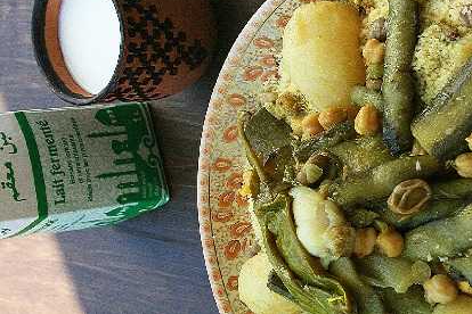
- more remote of the clay pitcher with black pattern and the point at (94,253): The point at (94,253)
- lens-to-boiled potato at pixel (324,52) distance: 30.9 in
- point-to-point distance the point at (406,11)–the boiled potato at pixel (324,52): 2.3 in
- camera-to-point at (406,11) distance: 29.9 in
- depth at the point at (442,135): 28.9 in
- the point at (437,25) depth from viewpoint: 29.8 in
